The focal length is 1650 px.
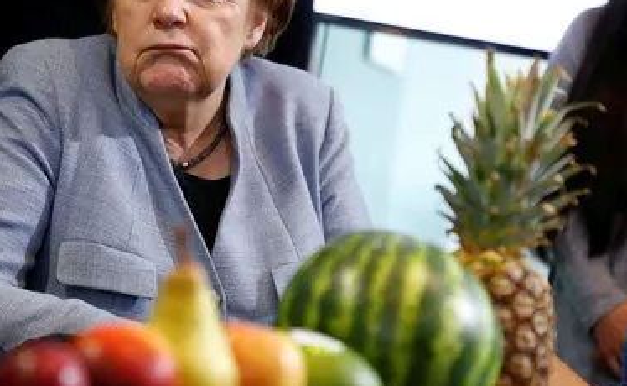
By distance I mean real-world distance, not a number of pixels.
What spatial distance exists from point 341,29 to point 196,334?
11.1 feet

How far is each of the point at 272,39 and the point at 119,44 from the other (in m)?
0.37

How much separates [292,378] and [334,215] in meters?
1.26

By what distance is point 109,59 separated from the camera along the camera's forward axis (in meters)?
2.43

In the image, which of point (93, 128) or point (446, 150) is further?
point (446, 150)

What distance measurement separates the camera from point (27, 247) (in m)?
2.20

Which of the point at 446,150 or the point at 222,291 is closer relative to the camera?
the point at 222,291

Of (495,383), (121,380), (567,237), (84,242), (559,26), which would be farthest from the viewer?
(559,26)

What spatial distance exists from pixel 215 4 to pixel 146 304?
48 cm

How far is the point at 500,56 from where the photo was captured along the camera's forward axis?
14.7 ft

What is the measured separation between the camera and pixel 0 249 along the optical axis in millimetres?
2148

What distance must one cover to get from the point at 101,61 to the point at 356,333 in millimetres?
1130

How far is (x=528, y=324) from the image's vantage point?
1536 millimetres

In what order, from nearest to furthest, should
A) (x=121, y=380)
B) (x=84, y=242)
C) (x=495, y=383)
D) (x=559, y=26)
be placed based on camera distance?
(x=121, y=380) < (x=495, y=383) < (x=84, y=242) < (x=559, y=26)

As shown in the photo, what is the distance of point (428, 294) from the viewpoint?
1.37m

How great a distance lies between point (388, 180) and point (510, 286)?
3151 mm

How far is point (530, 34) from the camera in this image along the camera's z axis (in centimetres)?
431

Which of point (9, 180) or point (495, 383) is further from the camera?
point (9, 180)

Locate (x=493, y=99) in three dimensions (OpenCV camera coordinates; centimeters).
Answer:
(17, -9, 153)

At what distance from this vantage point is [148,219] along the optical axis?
7.37ft

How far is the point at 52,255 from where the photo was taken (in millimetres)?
2224

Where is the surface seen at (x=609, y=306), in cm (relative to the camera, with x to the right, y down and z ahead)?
(58, 22, 322)

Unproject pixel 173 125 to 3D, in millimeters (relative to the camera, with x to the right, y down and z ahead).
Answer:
(-204, -99, 2426)
